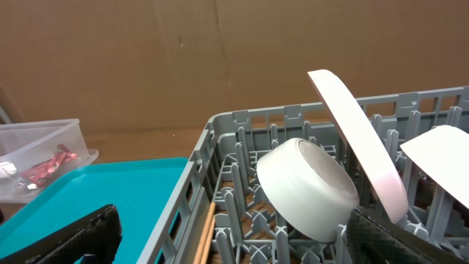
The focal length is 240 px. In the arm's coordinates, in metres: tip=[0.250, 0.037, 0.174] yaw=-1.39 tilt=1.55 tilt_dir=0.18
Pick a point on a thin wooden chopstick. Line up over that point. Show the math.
Thin wooden chopstick: pixel (207, 224)
Spot straight below the gripper: below the picture
Offset right in the picture ≈ -0.059 m
Offset up in the picture ≈ 0.155 m
Picture right, in the arm's axes = (cos(yaw), sin(yaw)) = (cos(-1.39), sin(-1.39)) = (0.180, -0.984)
Picture up, in the arm's axes = (-sin(yaw), cos(yaw)) = (0.984, 0.180)
Move = offset right · picture right + offset up · picture up = -0.059 · (0.180, -0.984) + 0.155 · (0.984, 0.180) = (0.142, 0.086) m
New position = tip + move = (0.250, 0.037) + (0.142, 0.086) = (0.392, 0.123) m
Length of the move = √(0.142² + 0.086²) = 0.166 m
Lined up already (within 0.02 m)? 0.166 ≥ 0.02, so no
